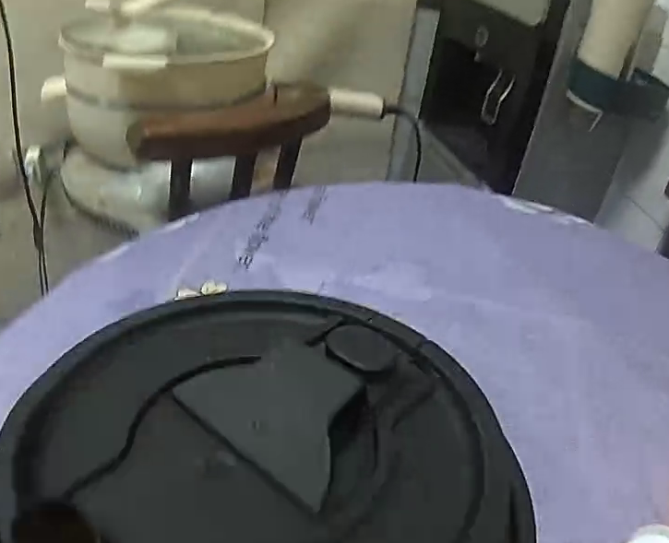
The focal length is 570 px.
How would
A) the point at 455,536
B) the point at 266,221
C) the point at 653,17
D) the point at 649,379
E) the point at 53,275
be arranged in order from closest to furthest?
1. the point at 455,536
2. the point at 649,379
3. the point at 266,221
4. the point at 653,17
5. the point at 53,275

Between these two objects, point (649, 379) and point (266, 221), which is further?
point (266, 221)

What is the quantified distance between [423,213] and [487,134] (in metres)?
0.547

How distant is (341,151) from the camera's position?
1.106m

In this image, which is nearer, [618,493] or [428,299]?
[618,493]

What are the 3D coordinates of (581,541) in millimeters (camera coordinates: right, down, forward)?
(138, 137, 259)

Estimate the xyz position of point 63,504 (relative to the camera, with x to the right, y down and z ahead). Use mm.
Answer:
(-37, 31, 66)

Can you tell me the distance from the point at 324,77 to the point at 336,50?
6.3 centimetres

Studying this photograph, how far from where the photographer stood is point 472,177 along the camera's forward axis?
99.4 centimetres

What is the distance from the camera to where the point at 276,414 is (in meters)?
0.083

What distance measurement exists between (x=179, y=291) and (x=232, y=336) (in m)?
0.285

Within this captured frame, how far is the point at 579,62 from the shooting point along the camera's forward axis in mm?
780

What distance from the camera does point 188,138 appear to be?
0.542 metres

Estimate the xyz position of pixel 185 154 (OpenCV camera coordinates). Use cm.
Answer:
(-14.6, -12.0, 54.9)

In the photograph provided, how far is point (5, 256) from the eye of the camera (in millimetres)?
1042

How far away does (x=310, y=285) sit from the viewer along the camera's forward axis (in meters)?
0.392

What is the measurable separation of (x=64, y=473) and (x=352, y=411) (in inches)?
1.77

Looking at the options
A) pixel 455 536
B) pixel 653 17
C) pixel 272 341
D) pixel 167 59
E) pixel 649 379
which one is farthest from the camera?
pixel 653 17

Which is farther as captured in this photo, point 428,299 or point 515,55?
point 515,55

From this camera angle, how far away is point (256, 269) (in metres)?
0.398

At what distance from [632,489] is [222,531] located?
1.005 feet

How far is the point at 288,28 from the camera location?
3.325ft
